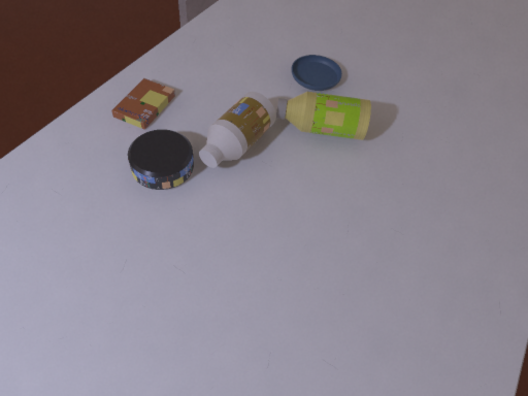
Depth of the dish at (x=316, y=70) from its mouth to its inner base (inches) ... 0.4 inches
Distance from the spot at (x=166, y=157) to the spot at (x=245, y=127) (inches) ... 4.4 inches
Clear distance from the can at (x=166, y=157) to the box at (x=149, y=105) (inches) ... 1.4 inches
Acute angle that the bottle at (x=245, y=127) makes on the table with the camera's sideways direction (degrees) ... 56°
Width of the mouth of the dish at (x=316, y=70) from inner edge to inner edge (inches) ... 3.2 inches
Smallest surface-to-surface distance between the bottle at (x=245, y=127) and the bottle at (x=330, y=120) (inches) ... 0.2 inches
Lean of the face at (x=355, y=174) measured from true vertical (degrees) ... 90°
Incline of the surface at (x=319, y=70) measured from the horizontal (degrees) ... 0°
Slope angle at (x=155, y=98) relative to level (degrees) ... 0°
